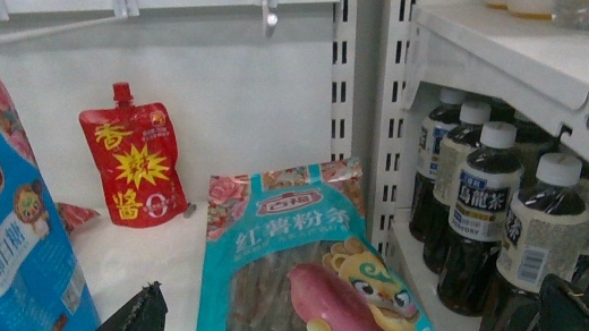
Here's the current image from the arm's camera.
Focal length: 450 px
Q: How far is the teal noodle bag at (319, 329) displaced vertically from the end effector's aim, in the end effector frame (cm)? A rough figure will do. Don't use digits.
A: Nineteen centimetres down
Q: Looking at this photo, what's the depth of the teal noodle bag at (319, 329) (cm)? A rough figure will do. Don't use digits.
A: Thirty-five centimetres
